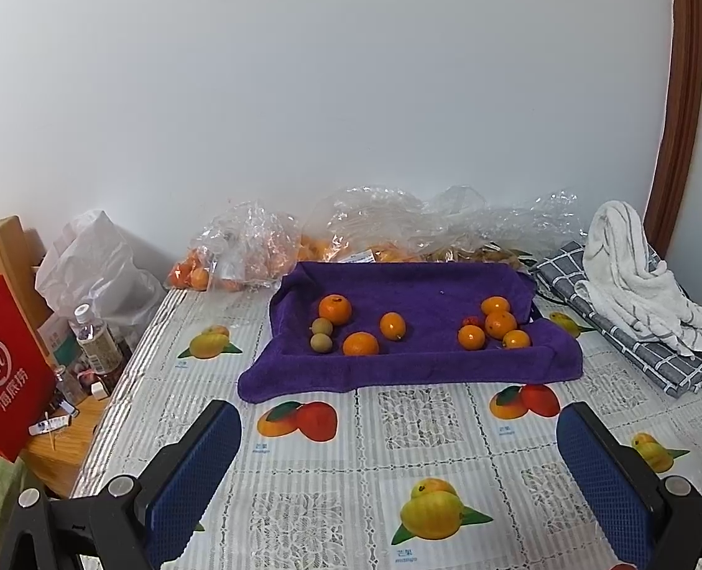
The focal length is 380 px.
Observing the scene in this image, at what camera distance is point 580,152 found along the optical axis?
59.3cm

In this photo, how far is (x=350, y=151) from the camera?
613 millimetres

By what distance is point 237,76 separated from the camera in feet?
1.790

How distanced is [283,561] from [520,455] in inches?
9.43

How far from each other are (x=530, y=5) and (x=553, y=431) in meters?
0.645

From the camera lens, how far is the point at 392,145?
60.6cm

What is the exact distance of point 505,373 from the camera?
1.313ft

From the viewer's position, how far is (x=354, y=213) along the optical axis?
608mm

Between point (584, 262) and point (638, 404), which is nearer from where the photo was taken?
point (638, 404)

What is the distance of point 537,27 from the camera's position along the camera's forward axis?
1.578ft

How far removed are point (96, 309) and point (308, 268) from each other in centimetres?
39.1

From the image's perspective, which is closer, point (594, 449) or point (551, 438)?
point (594, 449)

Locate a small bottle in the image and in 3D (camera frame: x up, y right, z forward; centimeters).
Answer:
(95,343), at (-8.7, -40.8, 50.2)

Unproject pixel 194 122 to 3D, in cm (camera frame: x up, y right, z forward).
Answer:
(27.9, -27.7, 58.4)

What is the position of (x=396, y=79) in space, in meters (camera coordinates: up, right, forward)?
(0.330, 0.064, 0.549)

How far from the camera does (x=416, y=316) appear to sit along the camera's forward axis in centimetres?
51.3

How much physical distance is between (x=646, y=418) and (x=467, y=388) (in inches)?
8.83
